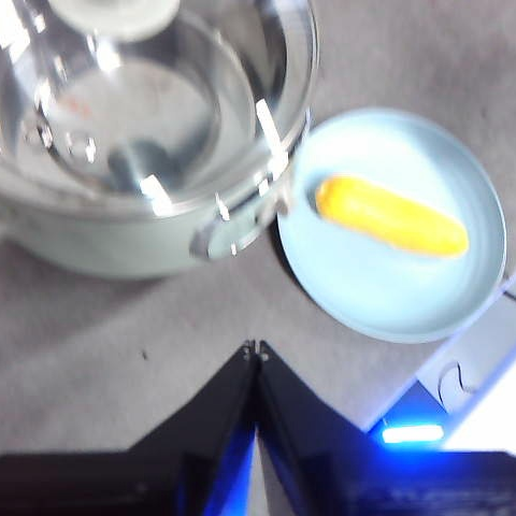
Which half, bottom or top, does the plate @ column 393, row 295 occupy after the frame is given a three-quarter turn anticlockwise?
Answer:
bottom
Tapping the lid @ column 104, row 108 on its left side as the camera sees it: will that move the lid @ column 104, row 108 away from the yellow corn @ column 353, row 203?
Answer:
no
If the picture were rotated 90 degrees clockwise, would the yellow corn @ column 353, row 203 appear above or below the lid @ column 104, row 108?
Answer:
below
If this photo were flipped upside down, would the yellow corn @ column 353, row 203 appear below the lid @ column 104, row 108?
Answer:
no
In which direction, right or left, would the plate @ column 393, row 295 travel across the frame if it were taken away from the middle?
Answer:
right
